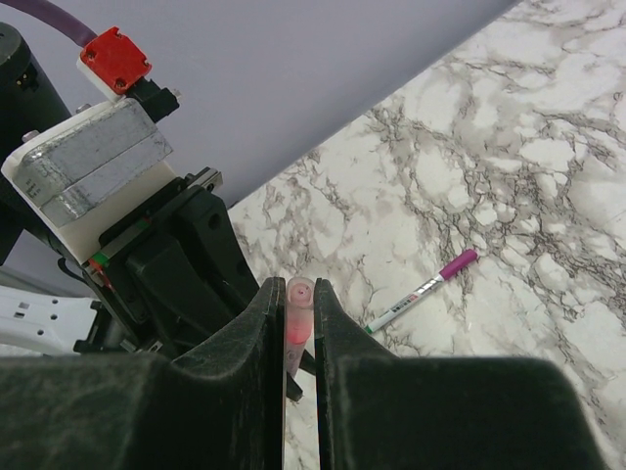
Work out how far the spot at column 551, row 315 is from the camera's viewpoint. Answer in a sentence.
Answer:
The spot at column 551, row 315 is at a depth of 13.2 inches.
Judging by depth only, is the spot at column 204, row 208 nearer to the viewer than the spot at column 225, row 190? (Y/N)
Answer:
Y
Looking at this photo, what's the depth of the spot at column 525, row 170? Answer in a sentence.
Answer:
The camera is separated from the spot at column 525, row 170 by 16.6 inches.
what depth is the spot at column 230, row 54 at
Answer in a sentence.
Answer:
The estimated depth of the spot at column 230, row 54 from the camera is 21.6 inches.
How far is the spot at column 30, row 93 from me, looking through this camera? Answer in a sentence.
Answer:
The spot at column 30, row 93 appears at a camera distance of 6.7 inches.
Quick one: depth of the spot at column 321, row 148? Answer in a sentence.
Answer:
Judging by eye, the spot at column 321, row 148 is 25.0 inches from the camera.
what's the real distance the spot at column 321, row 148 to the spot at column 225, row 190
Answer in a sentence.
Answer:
The segment joining the spot at column 321, row 148 and the spot at column 225, row 190 has a length of 7.6 inches.
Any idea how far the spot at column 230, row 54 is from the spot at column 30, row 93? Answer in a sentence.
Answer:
The 3D distance between the spot at column 230, row 54 and the spot at column 30, row 93 comes to 16.8 inches.
